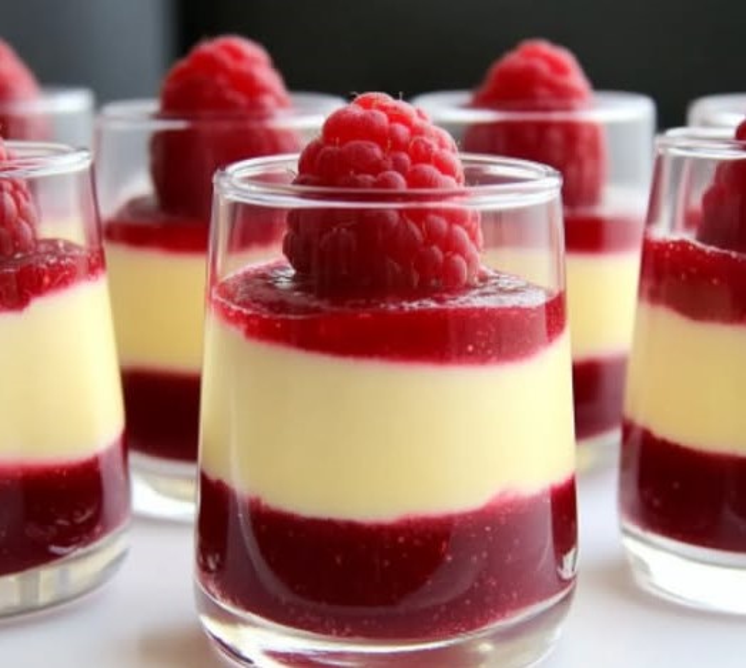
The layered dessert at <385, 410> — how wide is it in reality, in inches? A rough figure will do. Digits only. 2
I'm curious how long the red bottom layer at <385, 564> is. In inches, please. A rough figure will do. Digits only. 2
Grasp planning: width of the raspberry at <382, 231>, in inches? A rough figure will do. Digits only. 1
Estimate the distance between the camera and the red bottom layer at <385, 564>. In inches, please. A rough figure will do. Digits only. 10
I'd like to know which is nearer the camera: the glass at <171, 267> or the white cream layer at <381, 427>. white cream layer
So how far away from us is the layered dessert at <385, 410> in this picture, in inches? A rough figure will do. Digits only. 10
